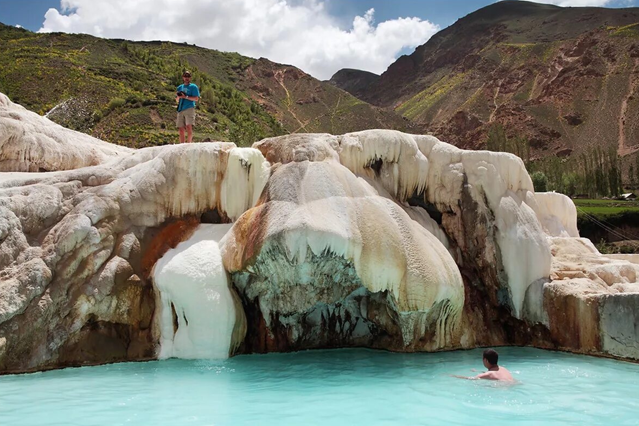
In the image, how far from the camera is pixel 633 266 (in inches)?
455

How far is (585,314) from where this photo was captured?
10379 mm

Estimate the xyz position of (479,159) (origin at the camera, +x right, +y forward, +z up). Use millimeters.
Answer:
(3571, 12294, 1197)

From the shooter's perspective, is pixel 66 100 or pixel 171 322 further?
pixel 66 100

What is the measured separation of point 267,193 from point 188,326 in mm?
2829

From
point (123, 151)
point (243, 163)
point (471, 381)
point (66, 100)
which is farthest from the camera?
point (66, 100)

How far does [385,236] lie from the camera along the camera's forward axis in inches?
387

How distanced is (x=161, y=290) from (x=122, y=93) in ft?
165

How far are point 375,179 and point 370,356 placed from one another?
3747 millimetres

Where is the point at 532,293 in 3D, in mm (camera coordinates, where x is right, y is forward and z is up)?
(4393, 11355, -1664)

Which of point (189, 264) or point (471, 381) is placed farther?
point (189, 264)

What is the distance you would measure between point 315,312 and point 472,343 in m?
3.23

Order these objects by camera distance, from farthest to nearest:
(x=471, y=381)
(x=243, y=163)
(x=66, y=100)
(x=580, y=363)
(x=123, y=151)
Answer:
1. (x=66, y=100)
2. (x=123, y=151)
3. (x=243, y=163)
4. (x=580, y=363)
5. (x=471, y=381)

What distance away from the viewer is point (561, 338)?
35.4 ft

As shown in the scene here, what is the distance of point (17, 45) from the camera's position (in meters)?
65.5

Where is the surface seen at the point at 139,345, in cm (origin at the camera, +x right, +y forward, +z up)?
(-320, 980, -237)

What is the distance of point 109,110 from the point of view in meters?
50.4

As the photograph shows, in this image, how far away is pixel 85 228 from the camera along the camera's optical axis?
987 cm

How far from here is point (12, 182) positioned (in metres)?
10.4

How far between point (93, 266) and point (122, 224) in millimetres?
1072

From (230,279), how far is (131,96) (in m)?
48.6

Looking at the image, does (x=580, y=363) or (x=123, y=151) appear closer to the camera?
(x=580, y=363)

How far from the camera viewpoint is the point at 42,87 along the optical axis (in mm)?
53032
